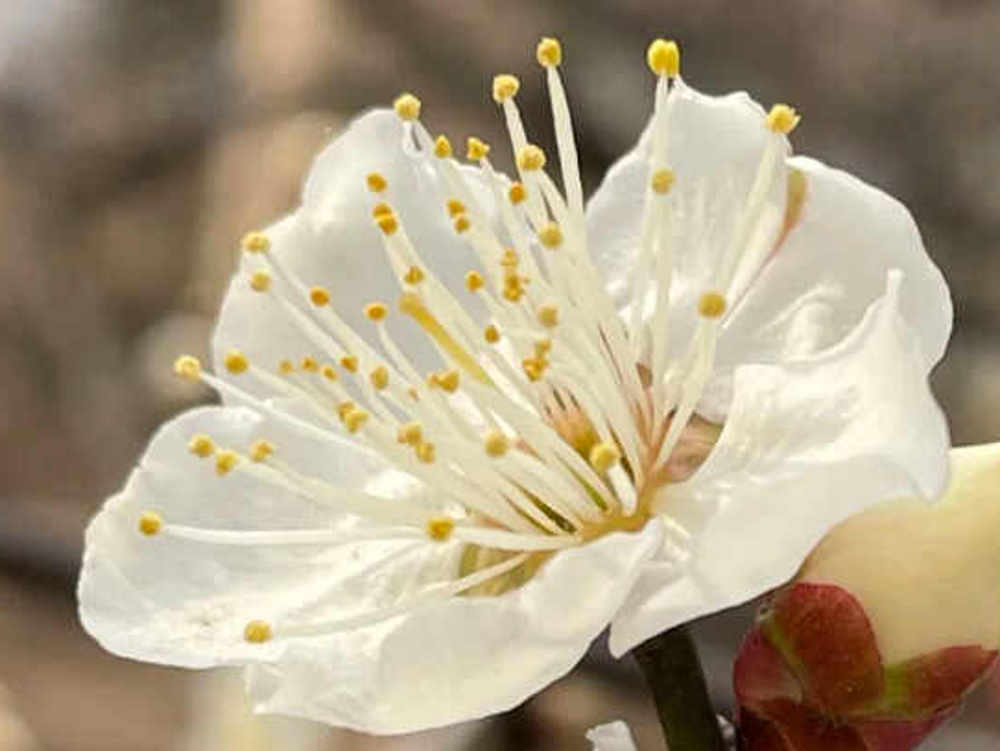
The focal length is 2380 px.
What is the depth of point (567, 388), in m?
0.071
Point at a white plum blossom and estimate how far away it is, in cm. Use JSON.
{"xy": [524, 408], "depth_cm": 7.1}
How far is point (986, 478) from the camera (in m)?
0.064
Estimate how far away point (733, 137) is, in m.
0.071
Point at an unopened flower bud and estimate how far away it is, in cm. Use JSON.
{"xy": [897, 619], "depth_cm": 6.4}
